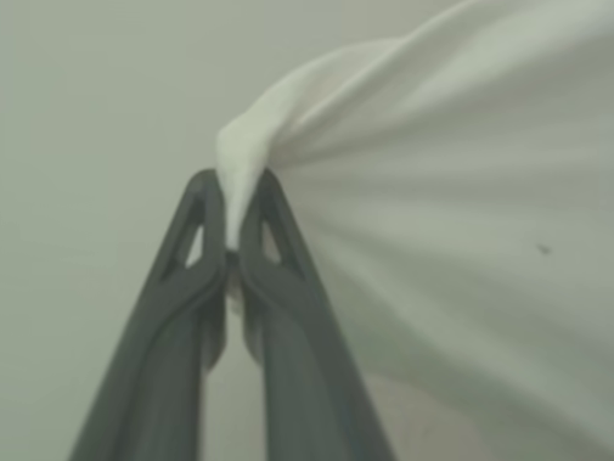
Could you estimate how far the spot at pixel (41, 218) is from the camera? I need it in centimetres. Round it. 34 cm
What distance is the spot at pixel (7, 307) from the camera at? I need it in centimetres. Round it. 35 cm
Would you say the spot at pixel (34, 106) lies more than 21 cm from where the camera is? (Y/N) Y
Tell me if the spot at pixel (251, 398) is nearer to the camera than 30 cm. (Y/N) N
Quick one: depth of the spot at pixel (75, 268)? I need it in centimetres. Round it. 35 cm
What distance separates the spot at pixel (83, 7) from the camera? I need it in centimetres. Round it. 33 cm
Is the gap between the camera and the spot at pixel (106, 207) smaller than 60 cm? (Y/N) Y
